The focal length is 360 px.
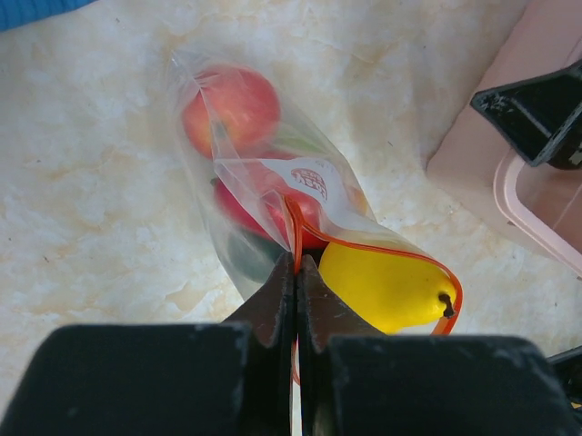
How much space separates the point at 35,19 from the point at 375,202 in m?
0.352

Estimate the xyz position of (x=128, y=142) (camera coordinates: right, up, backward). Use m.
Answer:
(-0.157, 0.072, -0.331)

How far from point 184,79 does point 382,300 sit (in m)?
0.257

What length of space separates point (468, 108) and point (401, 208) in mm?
135

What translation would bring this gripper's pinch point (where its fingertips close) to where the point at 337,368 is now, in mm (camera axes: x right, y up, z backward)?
(3, 5, 116)

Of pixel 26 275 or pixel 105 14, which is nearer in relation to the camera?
pixel 105 14

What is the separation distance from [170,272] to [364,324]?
32.2 centimetres

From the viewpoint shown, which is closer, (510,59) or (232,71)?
(232,71)

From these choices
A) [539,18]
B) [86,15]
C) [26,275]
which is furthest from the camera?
[539,18]

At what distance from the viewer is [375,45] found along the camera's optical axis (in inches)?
14.69

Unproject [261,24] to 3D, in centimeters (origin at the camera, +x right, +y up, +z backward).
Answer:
(-3.3, 18.8, -34.1)

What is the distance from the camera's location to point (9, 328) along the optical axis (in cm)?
33.6

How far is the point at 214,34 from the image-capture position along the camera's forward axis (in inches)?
13.07

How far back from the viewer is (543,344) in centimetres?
52.3

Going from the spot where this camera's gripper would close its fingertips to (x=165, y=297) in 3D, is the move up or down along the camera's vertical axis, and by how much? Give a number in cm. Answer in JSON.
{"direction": "down", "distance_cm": 6.3}

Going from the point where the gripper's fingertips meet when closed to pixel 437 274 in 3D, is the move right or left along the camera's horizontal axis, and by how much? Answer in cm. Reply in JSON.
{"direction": "right", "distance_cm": 7.6}

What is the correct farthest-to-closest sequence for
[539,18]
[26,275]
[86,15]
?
1. [539,18]
2. [26,275]
3. [86,15]

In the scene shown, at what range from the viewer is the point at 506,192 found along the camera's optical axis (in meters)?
0.286

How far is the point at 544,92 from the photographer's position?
0.242 meters

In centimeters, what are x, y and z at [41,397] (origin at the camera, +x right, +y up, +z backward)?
(-2.2, -1.5, -3.0)

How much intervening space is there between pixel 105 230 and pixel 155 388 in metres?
0.355

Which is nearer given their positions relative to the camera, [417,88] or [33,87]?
[33,87]

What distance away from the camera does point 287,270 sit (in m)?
0.124

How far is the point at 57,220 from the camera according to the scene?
32.8 cm

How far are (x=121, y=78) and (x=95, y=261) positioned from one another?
17.5 centimetres

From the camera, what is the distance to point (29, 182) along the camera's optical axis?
12.46 inches

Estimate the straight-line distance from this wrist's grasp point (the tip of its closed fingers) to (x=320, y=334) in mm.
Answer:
77
